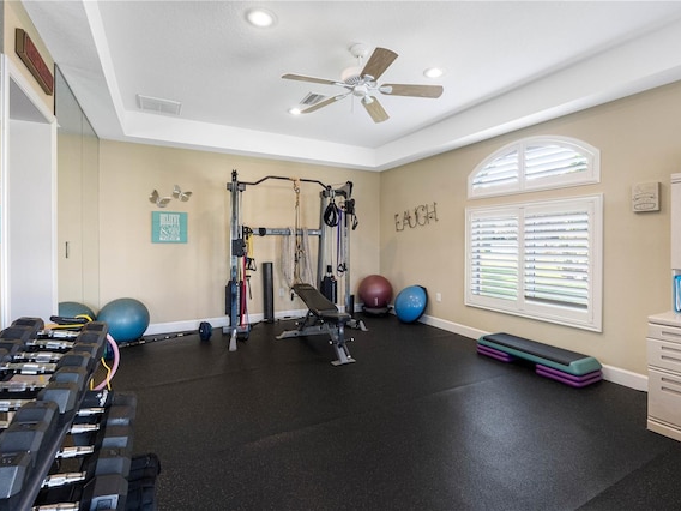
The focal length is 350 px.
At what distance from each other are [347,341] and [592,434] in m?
2.77

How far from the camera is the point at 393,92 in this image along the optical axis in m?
2.91

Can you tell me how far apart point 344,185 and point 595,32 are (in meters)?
3.63

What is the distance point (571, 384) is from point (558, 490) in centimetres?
160

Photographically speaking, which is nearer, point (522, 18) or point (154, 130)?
point (522, 18)

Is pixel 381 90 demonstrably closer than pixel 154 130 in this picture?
Yes

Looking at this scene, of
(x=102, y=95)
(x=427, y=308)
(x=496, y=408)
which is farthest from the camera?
(x=427, y=308)

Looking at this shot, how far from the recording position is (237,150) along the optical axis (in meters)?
5.14

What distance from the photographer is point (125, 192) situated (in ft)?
15.6

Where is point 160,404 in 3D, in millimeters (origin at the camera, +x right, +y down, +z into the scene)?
(-1439, 1192, 2853)

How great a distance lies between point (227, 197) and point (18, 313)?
3.42 metres

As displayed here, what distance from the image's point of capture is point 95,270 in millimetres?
4438

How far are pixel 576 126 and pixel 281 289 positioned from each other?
14.6 feet

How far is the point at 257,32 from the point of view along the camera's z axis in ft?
9.07

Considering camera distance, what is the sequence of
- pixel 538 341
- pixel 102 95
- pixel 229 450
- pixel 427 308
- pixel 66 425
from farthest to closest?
1. pixel 427 308
2. pixel 538 341
3. pixel 102 95
4. pixel 229 450
5. pixel 66 425

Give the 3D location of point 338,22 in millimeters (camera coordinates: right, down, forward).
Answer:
(-11, -1730, 2623)

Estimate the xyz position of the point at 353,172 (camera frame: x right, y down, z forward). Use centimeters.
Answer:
(24, -153, 646)

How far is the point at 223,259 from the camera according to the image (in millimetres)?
5404

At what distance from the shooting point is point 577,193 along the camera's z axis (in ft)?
11.6

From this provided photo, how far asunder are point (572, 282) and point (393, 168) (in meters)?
3.60

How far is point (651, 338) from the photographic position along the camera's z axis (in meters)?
2.47

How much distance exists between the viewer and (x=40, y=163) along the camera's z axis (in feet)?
7.75

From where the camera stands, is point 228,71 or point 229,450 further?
point 228,71
